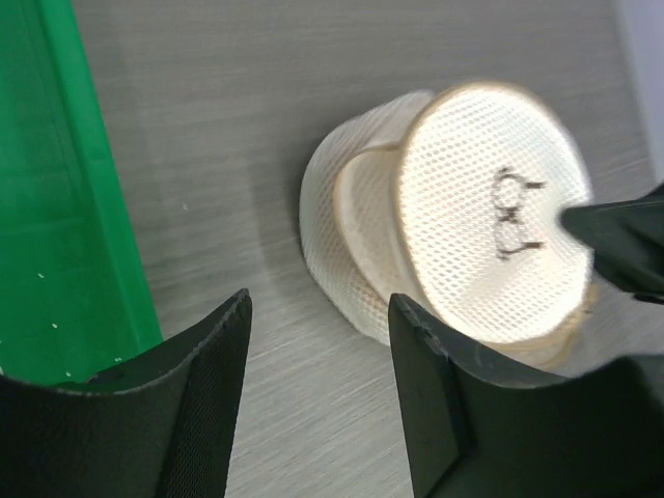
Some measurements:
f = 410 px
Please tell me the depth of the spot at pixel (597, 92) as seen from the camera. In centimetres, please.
The depth is 47.4 centimetres.
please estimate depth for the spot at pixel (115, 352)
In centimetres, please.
Around 22.1 centimetres.
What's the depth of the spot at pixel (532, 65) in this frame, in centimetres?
The spot at pixel (532, 65) sits about 42.1 centimetres away.
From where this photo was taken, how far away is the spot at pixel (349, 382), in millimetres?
Looks like 292 millimetres.
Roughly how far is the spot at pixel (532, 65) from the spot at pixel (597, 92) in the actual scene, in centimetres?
Close to 11.5 centimetres.
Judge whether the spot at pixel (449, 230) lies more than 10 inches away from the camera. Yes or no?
No.
